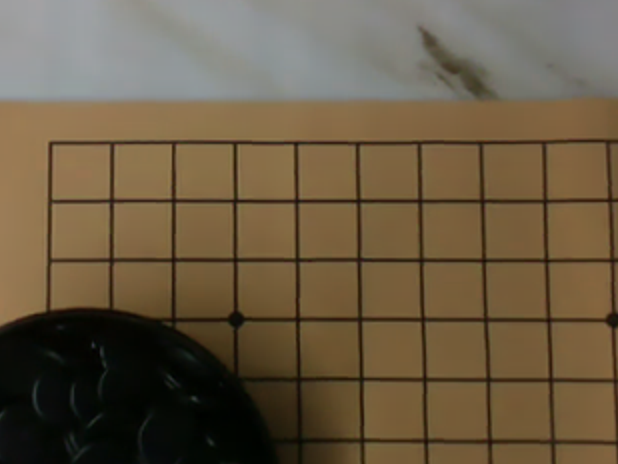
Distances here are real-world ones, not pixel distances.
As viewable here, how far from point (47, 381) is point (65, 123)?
103mm

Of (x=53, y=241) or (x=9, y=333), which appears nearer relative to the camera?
(x=9, y=333)

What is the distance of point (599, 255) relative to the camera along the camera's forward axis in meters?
0.362

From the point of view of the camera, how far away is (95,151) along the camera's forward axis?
338 mm

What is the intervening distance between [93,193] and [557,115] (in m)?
0.181

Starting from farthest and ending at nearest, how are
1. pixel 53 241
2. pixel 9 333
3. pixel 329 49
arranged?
pixel 329 49, pixel 53 241, pixel 9 333

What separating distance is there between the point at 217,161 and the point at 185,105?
0.082 feet

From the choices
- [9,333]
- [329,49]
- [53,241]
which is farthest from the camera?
[329,49]

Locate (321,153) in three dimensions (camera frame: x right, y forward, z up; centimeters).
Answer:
(0.4, 35.1, 3.0)

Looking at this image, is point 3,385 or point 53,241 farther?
point 53,241

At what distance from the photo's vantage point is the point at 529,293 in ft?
1.170

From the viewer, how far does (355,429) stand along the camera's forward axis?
342 millimetres

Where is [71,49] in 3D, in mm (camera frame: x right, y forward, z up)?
(-92, 341, 71)

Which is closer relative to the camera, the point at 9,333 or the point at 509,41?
the point at 9,333

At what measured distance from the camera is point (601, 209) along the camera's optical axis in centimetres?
36.4

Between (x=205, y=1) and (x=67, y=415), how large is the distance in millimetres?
166

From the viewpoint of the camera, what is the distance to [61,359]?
0.292 metres

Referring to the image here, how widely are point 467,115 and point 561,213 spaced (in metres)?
0.052

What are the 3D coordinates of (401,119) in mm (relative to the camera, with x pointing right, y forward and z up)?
(35, 356, 44)

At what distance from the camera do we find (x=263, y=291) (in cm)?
34.2

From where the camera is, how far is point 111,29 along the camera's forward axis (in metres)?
0.344

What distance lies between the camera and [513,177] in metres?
0.360

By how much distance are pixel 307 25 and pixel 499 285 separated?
0.407ft
